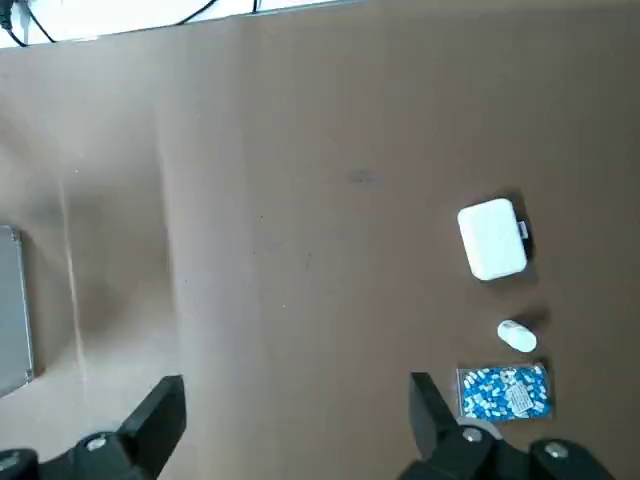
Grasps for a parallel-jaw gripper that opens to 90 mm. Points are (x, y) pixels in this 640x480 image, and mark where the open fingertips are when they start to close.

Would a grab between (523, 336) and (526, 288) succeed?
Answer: No

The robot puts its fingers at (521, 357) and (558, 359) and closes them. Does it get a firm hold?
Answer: No

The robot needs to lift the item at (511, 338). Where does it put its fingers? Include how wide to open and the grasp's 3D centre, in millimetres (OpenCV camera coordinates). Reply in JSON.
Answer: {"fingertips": [[505, 350], [525, 320]], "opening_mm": 52, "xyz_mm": [278, 134, 552]}

